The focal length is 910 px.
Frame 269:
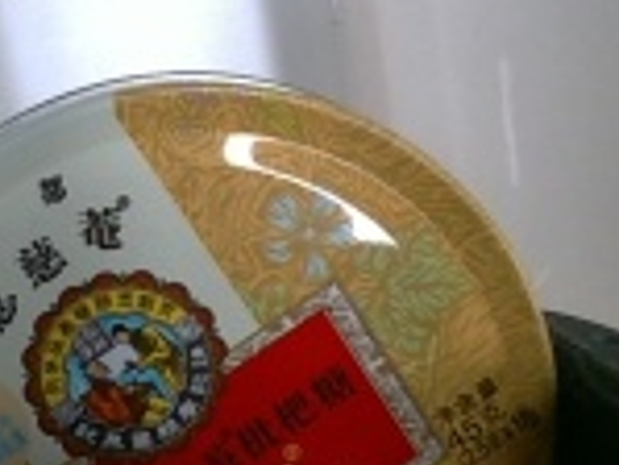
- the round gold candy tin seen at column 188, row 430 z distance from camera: 0.077 m.
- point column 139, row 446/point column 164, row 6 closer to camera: Point column 139, row 446.
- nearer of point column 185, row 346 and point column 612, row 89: Point column 185, row 346.
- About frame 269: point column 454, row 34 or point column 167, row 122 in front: Point column 167, row 122.
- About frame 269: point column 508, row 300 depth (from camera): 0.085 m.
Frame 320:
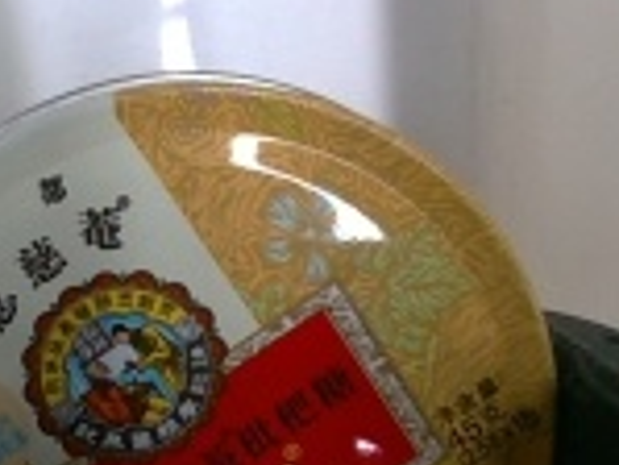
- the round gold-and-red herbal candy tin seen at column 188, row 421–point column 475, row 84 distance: 0.115 m.
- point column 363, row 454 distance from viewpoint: 0.081 m.
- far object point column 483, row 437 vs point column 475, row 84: Point column 475, row 84.
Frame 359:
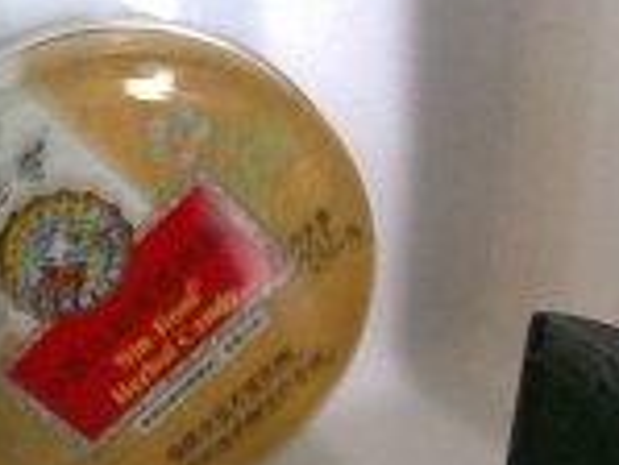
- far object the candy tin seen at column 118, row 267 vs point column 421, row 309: Point column 421, row 309.
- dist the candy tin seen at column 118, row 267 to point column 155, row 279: 0.005 m.
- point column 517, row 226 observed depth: 0.166 m.
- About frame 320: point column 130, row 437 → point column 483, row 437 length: 0.032 m.
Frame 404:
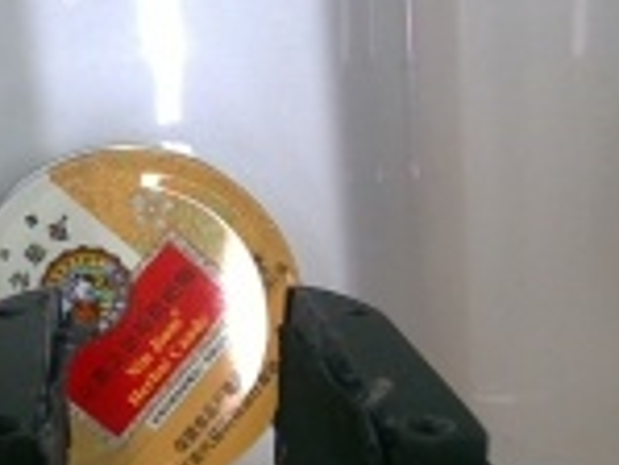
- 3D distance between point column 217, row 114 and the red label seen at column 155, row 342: 0.056 m.
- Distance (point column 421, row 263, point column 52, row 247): 0.090 m.
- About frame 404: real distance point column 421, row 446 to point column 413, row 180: 0.141 m.
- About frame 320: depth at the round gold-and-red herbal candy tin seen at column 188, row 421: 0.077 m.
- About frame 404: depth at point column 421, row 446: 0.077 m.
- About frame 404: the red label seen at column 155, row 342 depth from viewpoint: 0.168 m.
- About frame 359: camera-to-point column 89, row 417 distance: 0.117 m.
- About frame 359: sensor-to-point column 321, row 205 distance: 0.120 m.
